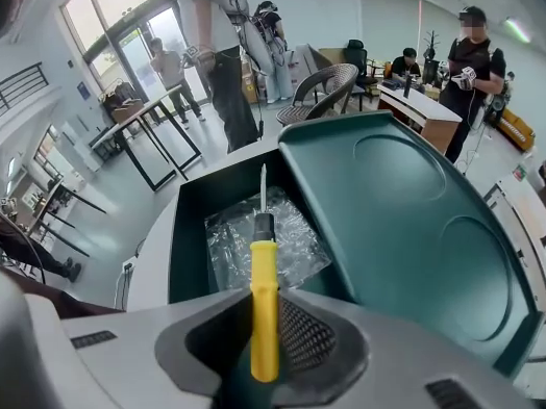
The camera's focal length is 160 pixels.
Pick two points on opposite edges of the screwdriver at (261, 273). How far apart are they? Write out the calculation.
Actual size ≈ 1.6 cm
Edges: (251, 273), (276, 273)
Size in the image = 276 - 251 = 25 px
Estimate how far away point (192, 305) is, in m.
0.07
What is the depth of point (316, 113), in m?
0.75
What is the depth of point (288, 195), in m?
0.18
